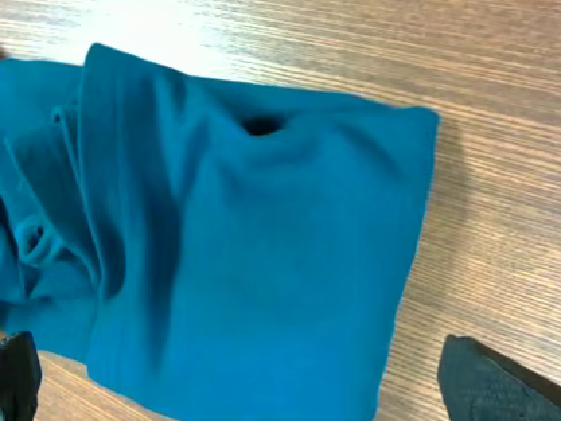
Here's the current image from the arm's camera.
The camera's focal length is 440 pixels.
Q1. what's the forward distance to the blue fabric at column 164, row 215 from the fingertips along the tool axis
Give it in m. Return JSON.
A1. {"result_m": 0.123}

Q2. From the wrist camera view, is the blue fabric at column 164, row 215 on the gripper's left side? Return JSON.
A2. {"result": true}

